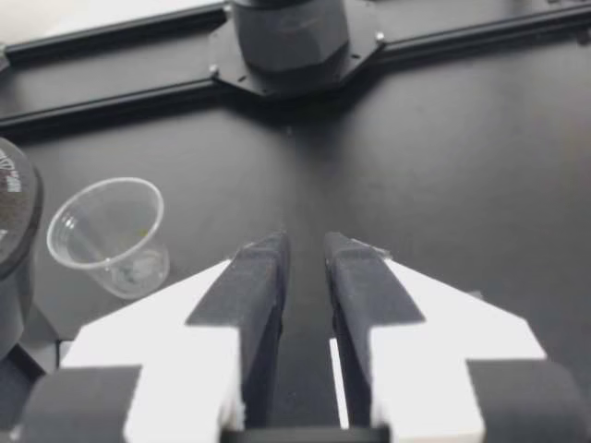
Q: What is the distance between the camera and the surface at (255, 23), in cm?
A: From the lens, the surface at (255, 23) is about 60.0 cm away.
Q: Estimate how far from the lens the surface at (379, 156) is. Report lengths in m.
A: The distance between the lens and the surface at (379, 156) is 0.559 m.
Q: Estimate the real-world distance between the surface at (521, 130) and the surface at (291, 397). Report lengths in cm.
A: The distance of the surface at (521, 130) from the surface at (291, 397) is about 32.6 cm.
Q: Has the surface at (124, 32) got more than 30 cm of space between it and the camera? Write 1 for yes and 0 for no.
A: 1
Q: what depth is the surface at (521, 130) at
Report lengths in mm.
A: From where the picture was taken, the surface at (521, 130) is about 552 mm away.
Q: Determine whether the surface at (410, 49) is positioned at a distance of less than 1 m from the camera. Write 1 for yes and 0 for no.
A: 1
